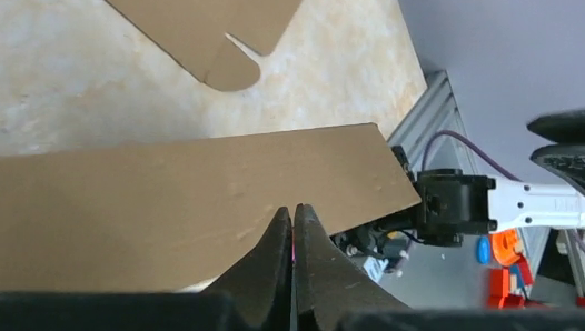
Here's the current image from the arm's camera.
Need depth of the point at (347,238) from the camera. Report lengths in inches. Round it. around 23 in
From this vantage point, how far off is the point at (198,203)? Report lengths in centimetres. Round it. around 20 cm
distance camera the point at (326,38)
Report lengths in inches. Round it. around 23 in
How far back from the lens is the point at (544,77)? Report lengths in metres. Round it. around 0.74 m
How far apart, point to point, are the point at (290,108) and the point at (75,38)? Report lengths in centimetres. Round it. around 24 cm
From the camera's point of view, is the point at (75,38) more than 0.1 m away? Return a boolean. true
